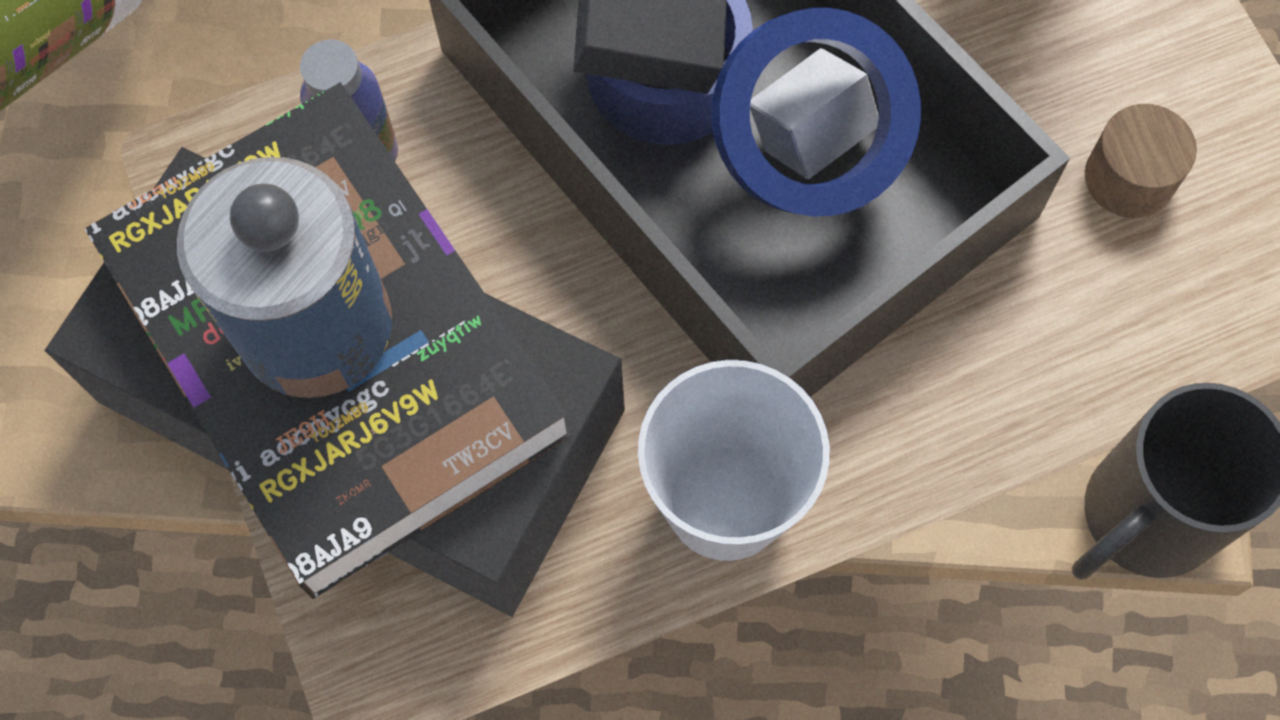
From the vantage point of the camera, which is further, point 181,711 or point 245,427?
point 181,711

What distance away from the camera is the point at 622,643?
2.791 ft

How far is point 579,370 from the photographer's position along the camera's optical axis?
0.81 m

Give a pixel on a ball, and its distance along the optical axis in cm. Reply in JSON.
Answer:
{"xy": [264, 217], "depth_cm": 65.3}

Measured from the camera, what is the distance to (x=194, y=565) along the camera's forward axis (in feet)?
4.90

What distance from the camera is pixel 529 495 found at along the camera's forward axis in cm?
79.0

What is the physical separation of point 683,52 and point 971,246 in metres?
0.18

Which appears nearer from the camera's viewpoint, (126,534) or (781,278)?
(781,278)

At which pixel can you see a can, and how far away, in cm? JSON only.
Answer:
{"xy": [293, 291], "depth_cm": 67.1}

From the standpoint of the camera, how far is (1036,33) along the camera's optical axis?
968 millimetres

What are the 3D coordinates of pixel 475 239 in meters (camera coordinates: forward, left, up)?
(0.929, 0.093, 0.068)

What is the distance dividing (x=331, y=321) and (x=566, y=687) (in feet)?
2.68

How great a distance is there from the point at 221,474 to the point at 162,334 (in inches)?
4.94

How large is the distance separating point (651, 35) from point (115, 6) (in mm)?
283

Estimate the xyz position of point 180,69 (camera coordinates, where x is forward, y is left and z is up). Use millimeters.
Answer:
(968, 271, 171)

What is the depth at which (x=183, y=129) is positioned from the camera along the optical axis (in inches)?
37.57

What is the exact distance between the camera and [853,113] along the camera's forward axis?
0.91 m

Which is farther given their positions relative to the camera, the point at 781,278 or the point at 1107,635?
the point at 1107,635

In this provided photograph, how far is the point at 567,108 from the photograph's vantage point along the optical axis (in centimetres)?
95.2
